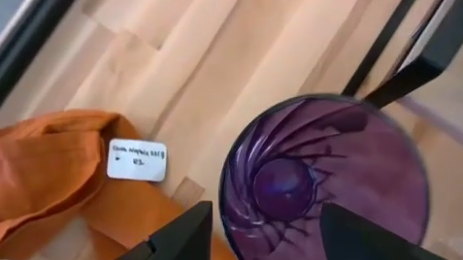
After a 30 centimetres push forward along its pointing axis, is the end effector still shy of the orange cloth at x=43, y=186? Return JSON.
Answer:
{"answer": false}
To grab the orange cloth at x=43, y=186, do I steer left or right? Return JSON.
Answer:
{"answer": "left"}
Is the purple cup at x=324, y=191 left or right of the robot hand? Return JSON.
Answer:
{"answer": "right"}
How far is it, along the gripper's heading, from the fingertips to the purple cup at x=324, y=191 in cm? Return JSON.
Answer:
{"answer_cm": 3.4}
